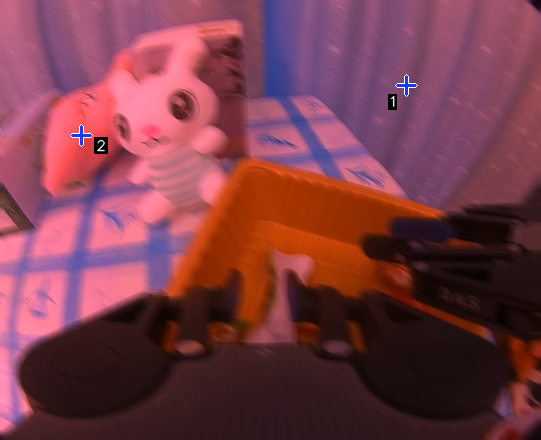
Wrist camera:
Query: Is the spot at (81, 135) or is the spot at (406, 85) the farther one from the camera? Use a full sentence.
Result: In terms of distance to the camera, between the spot at (81, 135) and the spot at (406, 85) the larger belongs to the spot at (406, 85).
